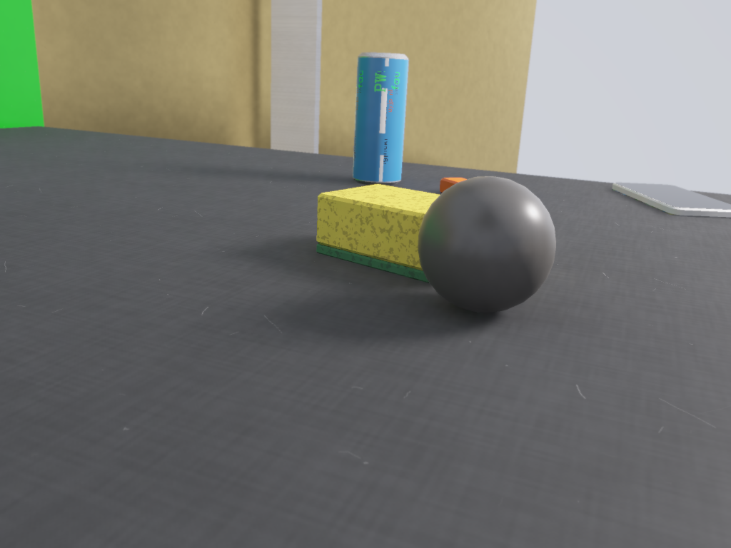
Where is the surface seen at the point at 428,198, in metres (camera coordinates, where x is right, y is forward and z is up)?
(0.040, 0.399, 0.048)

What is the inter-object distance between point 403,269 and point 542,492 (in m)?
0.200

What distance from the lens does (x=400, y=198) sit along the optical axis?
394 mm

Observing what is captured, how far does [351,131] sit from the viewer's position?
368.9 centimetres

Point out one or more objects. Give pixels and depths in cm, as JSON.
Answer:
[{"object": "phone", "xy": [674, 200], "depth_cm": 62.4}, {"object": "can", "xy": [380, 118], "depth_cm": 65.0}]

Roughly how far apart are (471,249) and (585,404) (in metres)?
0.084

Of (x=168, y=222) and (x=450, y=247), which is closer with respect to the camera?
(x=450, y=247)

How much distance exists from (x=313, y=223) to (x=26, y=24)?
2.908 ft

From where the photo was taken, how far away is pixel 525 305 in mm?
329

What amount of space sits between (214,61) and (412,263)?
2761mm

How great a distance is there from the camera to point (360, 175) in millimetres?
675

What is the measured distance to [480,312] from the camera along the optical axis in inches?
12.21

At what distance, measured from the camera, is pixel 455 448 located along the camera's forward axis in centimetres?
19.7

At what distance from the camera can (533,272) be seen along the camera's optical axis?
0.286 m

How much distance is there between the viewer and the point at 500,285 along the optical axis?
284 mm

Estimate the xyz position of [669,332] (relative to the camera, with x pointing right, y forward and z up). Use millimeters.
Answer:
(145, 302, -28)

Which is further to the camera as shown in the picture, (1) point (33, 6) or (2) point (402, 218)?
(1) point (33, 6)
